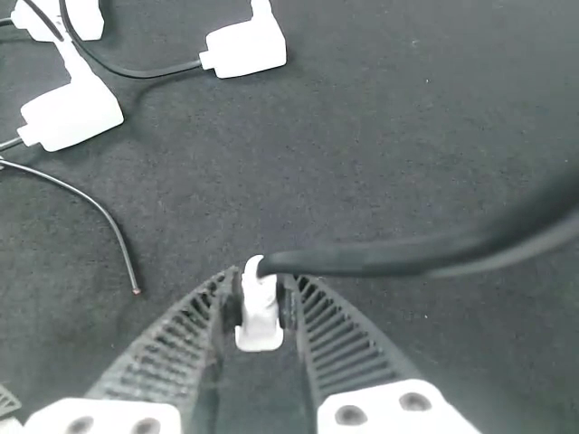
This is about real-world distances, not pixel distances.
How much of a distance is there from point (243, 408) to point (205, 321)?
97 mm

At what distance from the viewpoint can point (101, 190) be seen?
0.233 meters

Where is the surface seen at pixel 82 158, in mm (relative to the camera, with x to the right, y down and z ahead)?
(-118, -31, 242)

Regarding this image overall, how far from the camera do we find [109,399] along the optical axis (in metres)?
0.080

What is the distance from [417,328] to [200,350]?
134 millimetres

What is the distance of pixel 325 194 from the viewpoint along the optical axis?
230 millimetres

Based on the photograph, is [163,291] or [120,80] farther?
[120,80]

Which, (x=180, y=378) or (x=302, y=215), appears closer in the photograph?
(x=180, y=378)

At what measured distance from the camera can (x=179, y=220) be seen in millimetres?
224

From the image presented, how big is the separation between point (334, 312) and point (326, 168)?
0.464 ft

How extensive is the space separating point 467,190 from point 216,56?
17.2cm

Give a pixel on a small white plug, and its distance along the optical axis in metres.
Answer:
[260, 318], 0.125 metres

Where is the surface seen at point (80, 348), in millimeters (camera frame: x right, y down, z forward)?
(-95, 64, 194)

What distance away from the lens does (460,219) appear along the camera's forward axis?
0.729ft

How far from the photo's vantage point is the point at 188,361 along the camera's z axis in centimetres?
9.1

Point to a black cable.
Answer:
(425, 251)

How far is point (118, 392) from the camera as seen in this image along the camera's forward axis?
83mm

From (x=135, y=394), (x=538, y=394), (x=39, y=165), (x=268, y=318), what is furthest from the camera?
(x=39, y=165)

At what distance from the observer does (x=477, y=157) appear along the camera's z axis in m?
0.240
